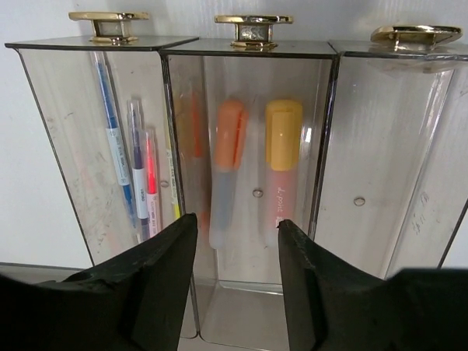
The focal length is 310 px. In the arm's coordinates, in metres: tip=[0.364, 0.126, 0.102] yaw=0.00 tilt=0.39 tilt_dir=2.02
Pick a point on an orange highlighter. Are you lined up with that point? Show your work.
Orange highlighter: pixel (228, 155)
Where the gripper would land: (263, 152)
Error right in the image ≈ -0.023 m
Error up in the image ≈ 0.002 m
Image right, in the arm's axes = (cos(yaw), sin(yaw)) = (cos(0.00), sin(0.00)) = (1.000, 0.000)
Image up, in the arm's axes = (-sin(yaw), cos(yaw)) = (0.000, 1.000)
Move = error right × image right + error up × image up = -0.023 × (1.000, 0.000) + 0.002 × (0.000, 1.000) = (-0.023, 0.002) m
New position = tip + move = (0.364, 0.126) + (-0.023, 0.002) = (0.341, 0.128) m
Distance to move = √((-0.023)² + 0.002²) = 0.023 m
Lined up (within 0.02 m)? 0.023 ≥ 0.02, so no
